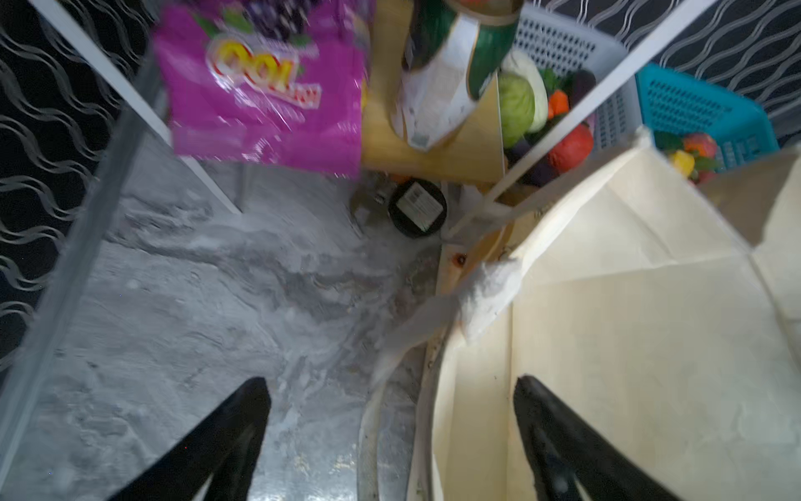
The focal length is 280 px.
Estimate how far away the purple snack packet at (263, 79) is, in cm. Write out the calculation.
Physical span ~ 12.5 cm
Edge pixels: (161, 70), (365, 88)
Span in pixels = sqrt((365 - 161)**2 + (88 - 70)**2) = 205 px
Distance from the camera = focal length * physical span / span in pixels = 280 * 12.5 / 205 = 17.1 cm
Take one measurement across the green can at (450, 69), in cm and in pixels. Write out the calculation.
Physical span ~ 6.1 cm
Edge pixels: (402, 58), (491, 79)
Span in pixels = sqrt((491 - 402)**2 + (79 - 58)**2) = 91 px
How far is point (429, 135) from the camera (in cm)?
22.5
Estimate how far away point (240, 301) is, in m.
0.336
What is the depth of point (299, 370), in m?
0.328
